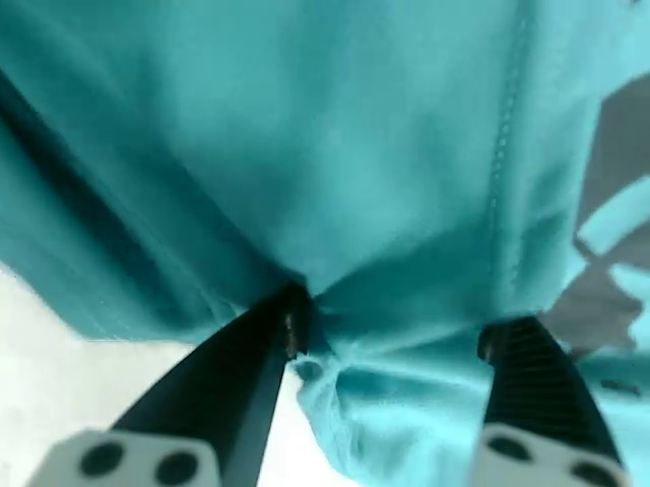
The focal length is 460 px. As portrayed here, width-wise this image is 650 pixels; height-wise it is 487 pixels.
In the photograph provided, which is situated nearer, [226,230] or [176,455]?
[176,455]

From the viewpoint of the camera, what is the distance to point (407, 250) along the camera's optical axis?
0.402 ft

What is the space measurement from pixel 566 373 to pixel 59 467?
0.093 meters

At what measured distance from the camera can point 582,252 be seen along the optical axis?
0.115 metres

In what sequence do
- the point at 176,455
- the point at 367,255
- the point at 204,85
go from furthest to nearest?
the point at 367,255 > the point at 204,85 > the point at 176,455

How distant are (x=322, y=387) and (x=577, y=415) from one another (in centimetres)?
7.7

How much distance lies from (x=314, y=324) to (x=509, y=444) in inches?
2.73

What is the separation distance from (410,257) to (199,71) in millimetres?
68

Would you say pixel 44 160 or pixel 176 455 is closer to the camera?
pixel 176 455

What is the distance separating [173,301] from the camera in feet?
0.443

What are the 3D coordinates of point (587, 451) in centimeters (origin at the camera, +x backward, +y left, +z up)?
(-7.5, -4.1, -3.4)

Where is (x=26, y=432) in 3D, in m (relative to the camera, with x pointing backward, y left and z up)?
(-0.173, 0.117, -0.072)

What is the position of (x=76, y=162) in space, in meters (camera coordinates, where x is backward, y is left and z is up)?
(-0.113, 0.063, 0.020)

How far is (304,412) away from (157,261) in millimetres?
68

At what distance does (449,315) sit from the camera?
12.5 cm

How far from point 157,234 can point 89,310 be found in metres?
0.031

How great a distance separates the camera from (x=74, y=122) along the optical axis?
0.106 m

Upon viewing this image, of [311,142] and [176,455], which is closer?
[176,455]

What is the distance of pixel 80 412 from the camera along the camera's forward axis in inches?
6.36

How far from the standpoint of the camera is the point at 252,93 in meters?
0.100

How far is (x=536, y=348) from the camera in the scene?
0.104 m

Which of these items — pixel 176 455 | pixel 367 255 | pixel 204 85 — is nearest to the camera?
pixel 176 455

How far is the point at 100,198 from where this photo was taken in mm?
119
